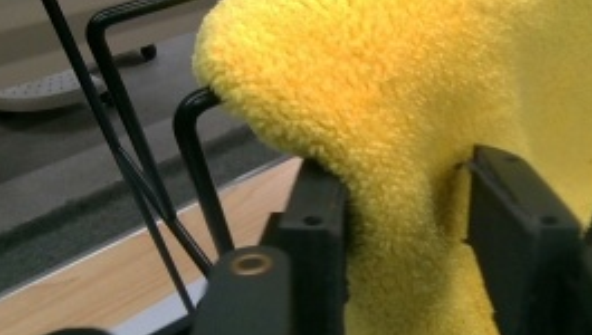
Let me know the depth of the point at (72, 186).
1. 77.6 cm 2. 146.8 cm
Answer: 2.
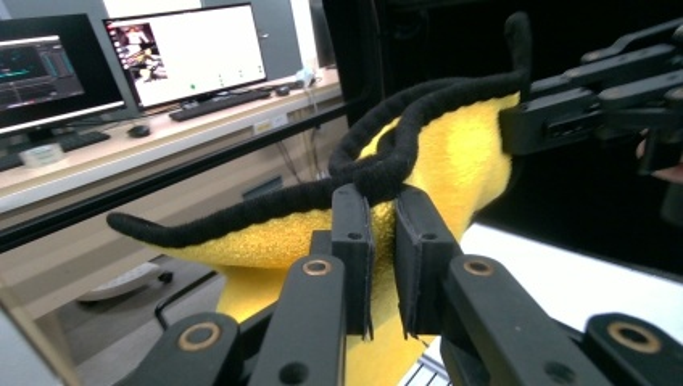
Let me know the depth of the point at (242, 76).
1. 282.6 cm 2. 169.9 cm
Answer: 2.
